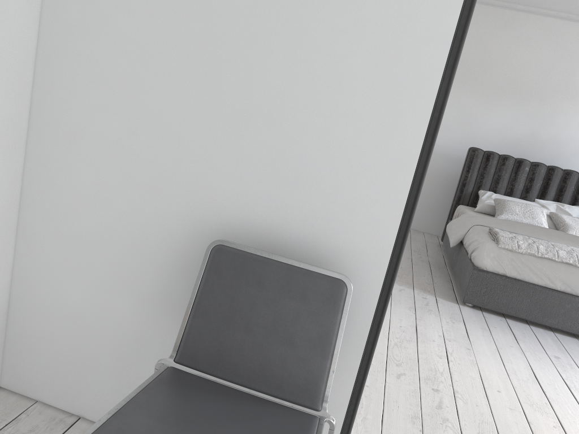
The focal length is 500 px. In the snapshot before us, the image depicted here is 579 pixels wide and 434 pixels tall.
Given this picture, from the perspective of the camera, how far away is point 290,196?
4.74 feet

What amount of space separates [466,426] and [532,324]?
1896 mm

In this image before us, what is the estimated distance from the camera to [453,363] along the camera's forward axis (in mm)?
2824

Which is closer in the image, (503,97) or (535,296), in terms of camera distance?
(535,296)

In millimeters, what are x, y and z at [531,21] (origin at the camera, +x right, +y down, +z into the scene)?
(2727, -2185, 5643)

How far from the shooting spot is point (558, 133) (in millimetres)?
5777

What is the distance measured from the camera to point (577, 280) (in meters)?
3.59

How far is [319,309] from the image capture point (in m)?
1.34

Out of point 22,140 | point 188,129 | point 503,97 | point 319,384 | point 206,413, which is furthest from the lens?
point 503,97

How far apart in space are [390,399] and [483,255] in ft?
6.02

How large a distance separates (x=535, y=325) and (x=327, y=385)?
3059mm

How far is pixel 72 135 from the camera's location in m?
1.57

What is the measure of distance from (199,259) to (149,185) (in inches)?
10.8

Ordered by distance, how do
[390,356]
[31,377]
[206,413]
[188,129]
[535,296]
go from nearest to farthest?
[206,413] < [188,129] < [31,377] < [390,356] < [535,296]

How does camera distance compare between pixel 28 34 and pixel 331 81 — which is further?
pixel 28 34

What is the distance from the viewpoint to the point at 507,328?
359cm

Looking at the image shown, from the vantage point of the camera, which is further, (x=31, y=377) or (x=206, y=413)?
(x=31, y=377)

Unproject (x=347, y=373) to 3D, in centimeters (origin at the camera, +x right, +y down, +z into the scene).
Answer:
(17, 47, 150)

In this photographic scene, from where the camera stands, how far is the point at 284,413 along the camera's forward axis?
4.20 ft

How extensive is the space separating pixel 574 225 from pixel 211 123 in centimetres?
454

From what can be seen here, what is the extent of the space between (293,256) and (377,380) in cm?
127

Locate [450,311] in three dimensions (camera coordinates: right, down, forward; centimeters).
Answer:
(118, 70, 367)

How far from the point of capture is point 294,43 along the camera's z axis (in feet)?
4.49
